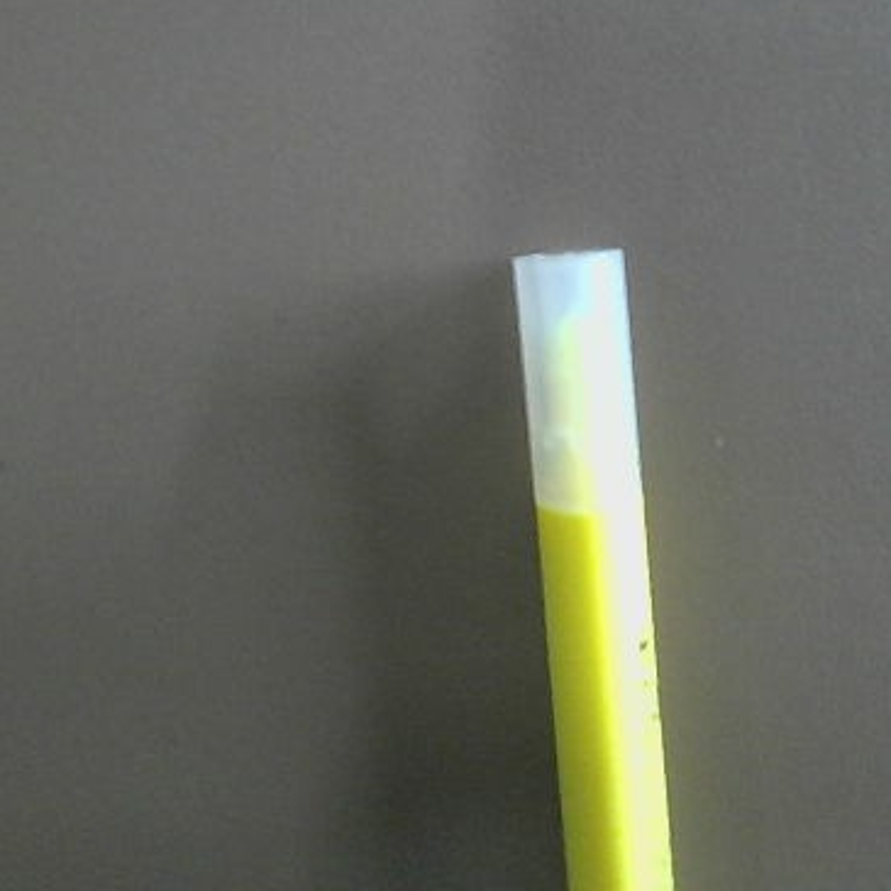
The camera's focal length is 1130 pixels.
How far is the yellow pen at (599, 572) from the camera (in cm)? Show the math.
Physical span: about 1.6 cm
Edges: (539, 577), (649, 568)
Span in the image = sqrt((649 - 539)^2 + (577 - 568)^2) = 110 px
Depth = focal length * physical span / span in the image = 1130 * 1.6 / 110 = 16.4 cm
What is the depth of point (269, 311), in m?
0.166
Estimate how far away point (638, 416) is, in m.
0.168
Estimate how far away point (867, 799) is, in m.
0.173
